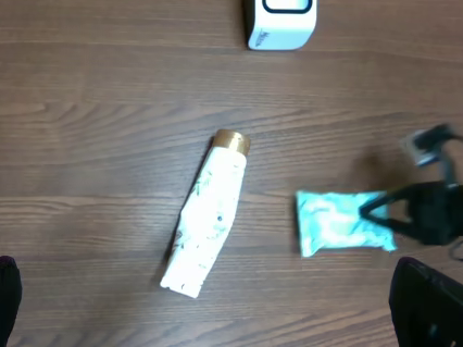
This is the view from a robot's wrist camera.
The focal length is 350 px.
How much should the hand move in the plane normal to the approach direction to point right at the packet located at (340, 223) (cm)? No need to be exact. It's 18cm to the right and 21cm down in the gripper's frame.
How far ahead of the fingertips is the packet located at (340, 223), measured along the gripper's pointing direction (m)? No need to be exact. Roughly 0.30m.
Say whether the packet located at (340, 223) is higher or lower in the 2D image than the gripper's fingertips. In the 2D image, the packet located at (340, 223) appears higher than the gripper's fingertips.
